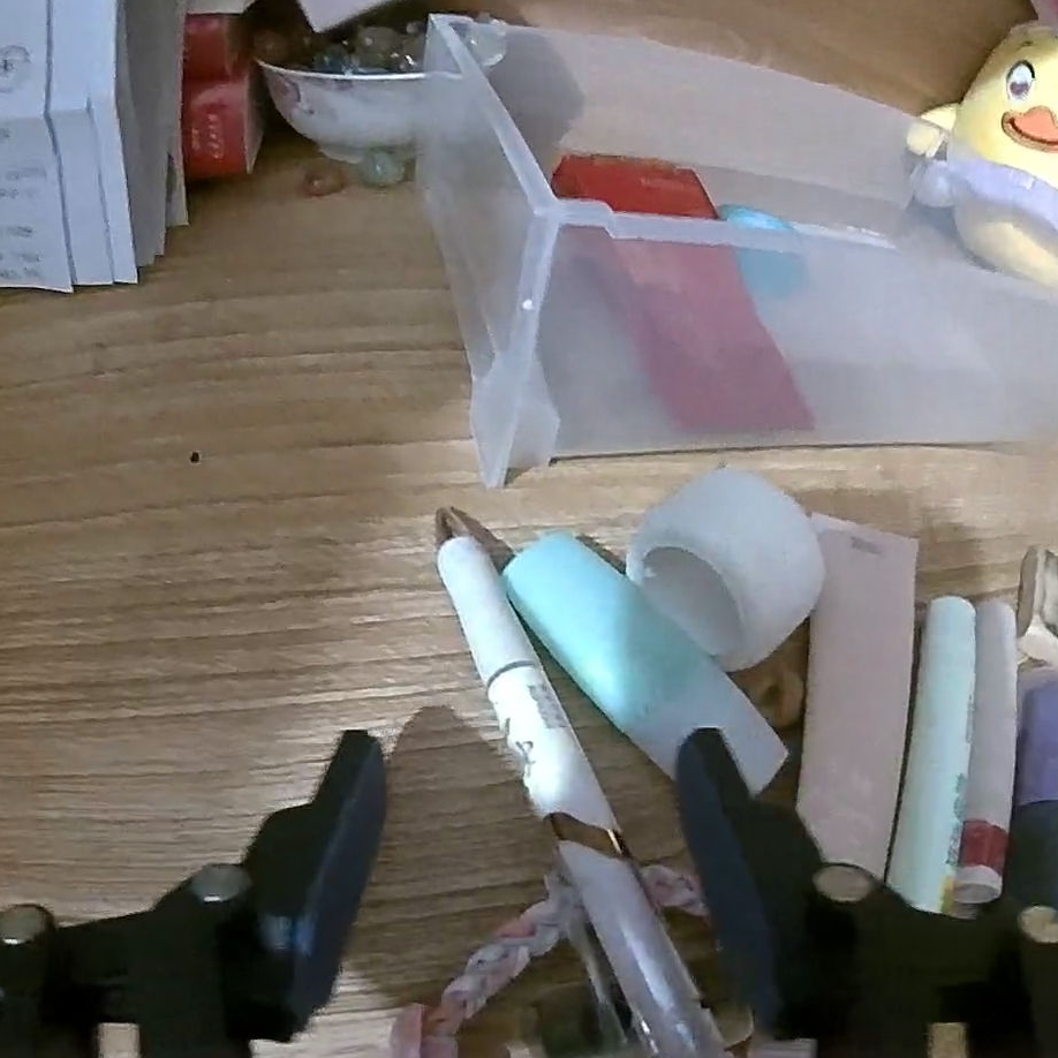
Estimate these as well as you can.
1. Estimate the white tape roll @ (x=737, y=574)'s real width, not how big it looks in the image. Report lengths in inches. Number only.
1.5
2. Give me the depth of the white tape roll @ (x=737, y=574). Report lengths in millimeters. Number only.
131
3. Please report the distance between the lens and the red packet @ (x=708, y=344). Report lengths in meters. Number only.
0.155
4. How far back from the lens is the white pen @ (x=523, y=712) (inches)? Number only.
4.7
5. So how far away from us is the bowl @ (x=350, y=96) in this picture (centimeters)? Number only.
21.8
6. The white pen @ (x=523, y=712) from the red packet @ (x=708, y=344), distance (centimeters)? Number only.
9.4
